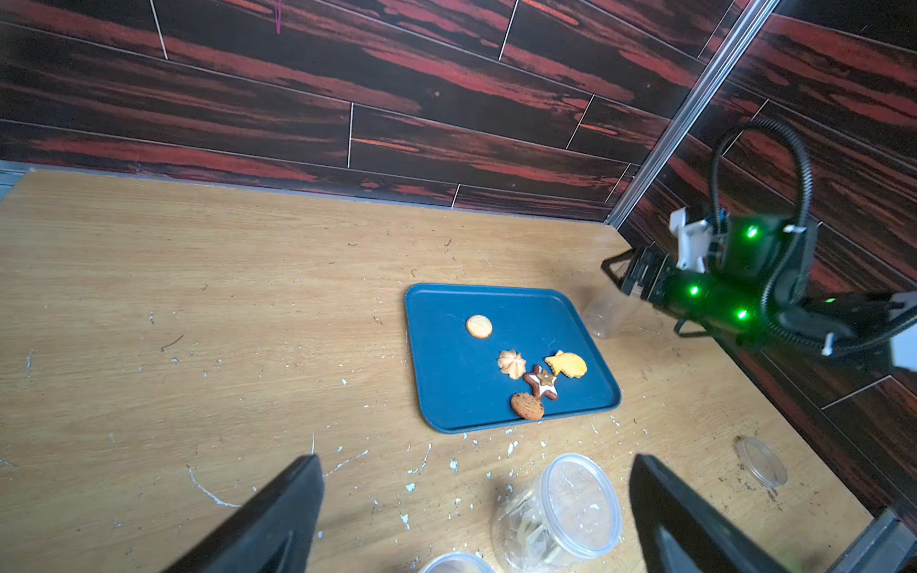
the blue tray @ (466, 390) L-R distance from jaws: Left by 0.4cm.
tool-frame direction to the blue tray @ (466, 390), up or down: Down.
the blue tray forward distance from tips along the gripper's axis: 24.6cm.
